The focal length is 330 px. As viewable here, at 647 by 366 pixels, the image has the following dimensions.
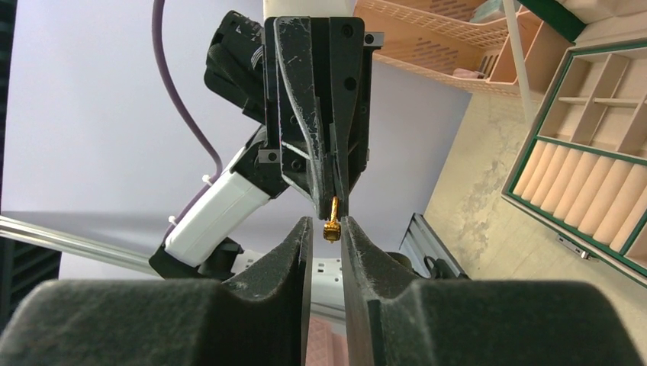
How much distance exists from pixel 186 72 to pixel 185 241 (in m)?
0.403

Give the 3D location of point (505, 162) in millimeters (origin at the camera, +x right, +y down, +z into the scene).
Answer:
(259, -38, 486)

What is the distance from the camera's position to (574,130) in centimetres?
29.9

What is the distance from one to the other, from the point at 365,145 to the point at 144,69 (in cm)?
60.9

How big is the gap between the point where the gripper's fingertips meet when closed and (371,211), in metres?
0.625

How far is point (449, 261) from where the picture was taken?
0.560 metres

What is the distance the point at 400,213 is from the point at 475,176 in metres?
0.238

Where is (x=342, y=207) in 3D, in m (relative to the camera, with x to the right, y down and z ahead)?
(0.006, 0.009, 0.160)

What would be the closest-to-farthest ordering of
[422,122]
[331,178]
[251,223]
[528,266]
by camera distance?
[331,178] < [528,266] < [422,122] < [251,223]

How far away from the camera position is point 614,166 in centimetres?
25.1

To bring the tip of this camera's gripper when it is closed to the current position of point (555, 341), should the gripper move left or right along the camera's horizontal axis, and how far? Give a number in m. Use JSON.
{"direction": "right", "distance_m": 0.023}

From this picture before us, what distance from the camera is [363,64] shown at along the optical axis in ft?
0.746

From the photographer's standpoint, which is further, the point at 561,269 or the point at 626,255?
the point at 561,269

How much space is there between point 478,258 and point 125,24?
2.465ft

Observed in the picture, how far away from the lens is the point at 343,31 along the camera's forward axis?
0.197 metres

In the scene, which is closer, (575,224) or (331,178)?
(331,178)

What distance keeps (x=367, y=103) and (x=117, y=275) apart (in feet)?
2.906

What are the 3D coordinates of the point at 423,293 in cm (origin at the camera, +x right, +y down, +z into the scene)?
(1.0, 1.1, 3.4)

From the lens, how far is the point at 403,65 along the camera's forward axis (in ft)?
1.923

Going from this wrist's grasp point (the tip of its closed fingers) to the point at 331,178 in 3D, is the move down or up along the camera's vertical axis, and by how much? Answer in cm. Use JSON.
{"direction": "up", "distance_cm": 2.0}

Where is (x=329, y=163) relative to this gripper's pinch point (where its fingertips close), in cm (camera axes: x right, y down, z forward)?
(0.1, -2.8, 2.1)

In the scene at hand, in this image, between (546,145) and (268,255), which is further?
(546,145)

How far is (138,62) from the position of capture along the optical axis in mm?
647

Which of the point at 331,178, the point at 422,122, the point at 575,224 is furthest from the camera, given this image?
the point at 422,122

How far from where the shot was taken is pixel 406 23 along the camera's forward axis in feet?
2.014

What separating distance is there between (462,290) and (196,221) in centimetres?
40.4

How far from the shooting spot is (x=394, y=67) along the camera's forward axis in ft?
2.183
